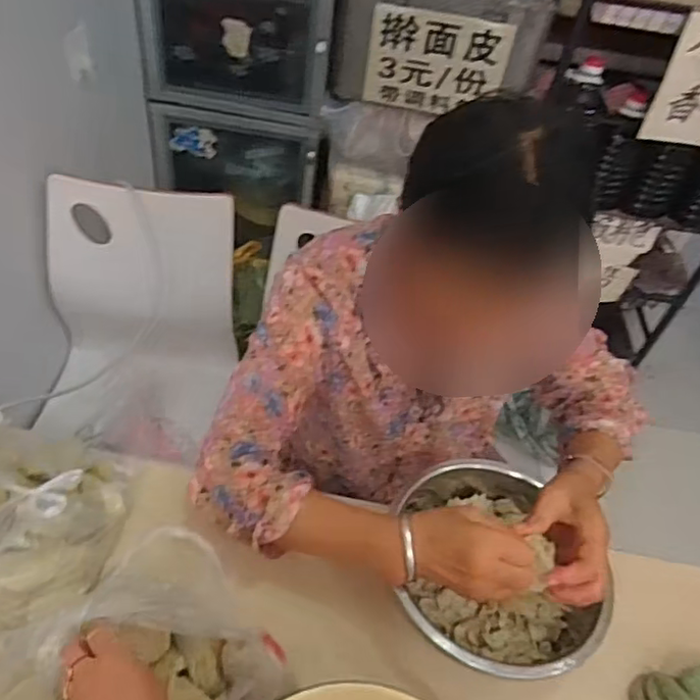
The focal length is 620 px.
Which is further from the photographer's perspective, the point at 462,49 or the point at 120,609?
the point at 462,49

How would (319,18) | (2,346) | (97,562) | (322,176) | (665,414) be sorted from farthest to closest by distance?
(665,414) > (322,176) > (319,18) > (2,346) > (97,562)

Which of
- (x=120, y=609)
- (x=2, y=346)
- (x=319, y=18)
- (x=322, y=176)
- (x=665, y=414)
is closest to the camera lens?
(x=120, y=609)

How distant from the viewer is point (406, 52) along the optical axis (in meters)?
1.38

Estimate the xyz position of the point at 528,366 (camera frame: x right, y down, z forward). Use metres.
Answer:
(0.217, 0.021, 0.776)

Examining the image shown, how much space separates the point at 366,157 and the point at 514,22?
425 mm

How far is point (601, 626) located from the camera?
62.3cm

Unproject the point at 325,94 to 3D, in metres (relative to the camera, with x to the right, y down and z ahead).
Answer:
(-0.061, -0.602, 1.474)

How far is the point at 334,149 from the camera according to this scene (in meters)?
1.54

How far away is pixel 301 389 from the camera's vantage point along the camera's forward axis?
720 millimetres

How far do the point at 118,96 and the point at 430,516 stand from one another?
4.118 ft

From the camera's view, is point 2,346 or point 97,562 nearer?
point 97,562

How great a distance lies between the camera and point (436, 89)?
1429mm

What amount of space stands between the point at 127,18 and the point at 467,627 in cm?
134.8

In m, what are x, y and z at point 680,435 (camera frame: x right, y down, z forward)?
(1.033, 0.269, 2.014)

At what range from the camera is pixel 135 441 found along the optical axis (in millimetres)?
1113

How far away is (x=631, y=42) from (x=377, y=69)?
53.5 cm

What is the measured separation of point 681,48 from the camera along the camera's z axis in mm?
1327

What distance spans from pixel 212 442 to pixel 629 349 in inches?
71.43

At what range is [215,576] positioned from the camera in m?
0.62

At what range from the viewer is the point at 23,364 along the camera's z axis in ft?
3.76

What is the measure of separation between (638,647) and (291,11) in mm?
1383

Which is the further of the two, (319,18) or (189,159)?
(189,159)
